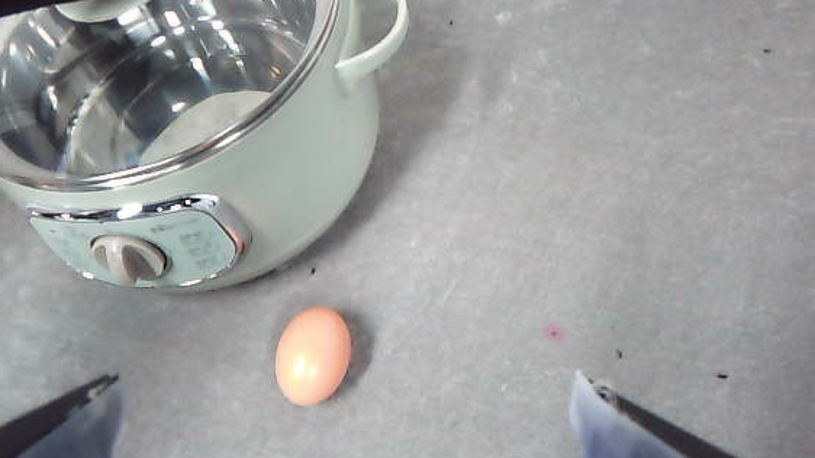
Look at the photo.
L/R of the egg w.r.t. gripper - Left.
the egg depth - 0.37 m.
